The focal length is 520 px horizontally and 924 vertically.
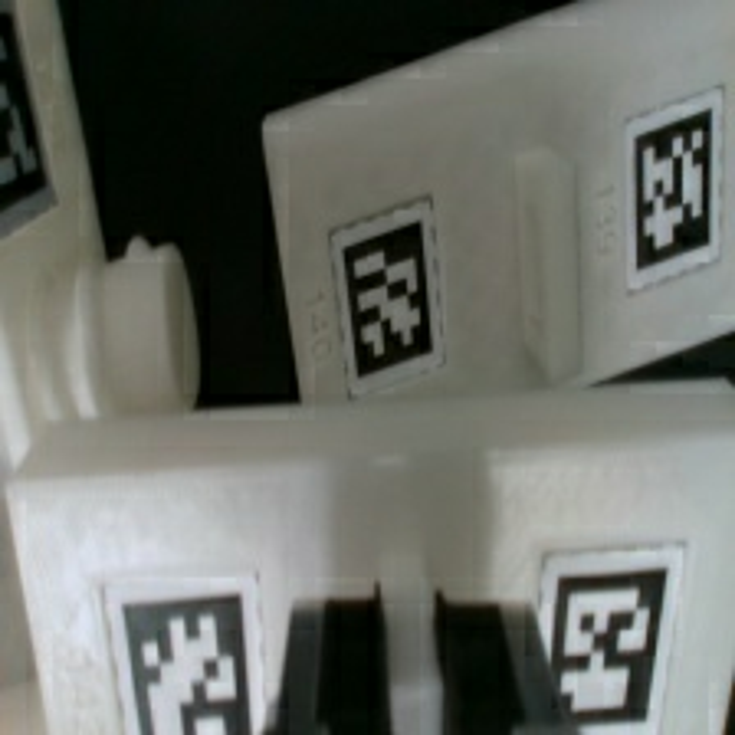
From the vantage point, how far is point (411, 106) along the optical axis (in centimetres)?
12.4

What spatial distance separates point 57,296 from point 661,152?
0.138 metres

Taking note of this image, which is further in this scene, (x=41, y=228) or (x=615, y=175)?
(x=615, y=175)

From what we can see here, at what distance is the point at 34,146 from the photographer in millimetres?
101

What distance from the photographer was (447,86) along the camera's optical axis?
0.406 ft

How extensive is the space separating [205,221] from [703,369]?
13.7 centimetres

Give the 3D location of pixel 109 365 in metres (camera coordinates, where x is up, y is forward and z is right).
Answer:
(0.000, 0.099, -0.050)

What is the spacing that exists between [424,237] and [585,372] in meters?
0.049

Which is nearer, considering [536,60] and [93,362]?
[93,362]

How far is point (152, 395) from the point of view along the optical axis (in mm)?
101

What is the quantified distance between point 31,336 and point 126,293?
16 mm

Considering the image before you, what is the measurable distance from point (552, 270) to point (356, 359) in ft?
0.160

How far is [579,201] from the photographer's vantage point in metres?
0.131

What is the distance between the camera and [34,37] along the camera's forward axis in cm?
10.3

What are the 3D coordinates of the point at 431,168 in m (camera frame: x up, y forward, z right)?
(0.026, 0.126, 0.014)

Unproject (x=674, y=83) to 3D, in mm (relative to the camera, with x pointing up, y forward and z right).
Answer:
(38, 128, 74)

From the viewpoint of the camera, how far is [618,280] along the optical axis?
13.5 centimetres

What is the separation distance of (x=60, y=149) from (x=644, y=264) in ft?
0.457

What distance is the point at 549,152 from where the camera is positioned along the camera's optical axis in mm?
120

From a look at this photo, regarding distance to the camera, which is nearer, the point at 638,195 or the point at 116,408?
the point at 116,408

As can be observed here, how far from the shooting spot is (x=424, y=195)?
0.127m
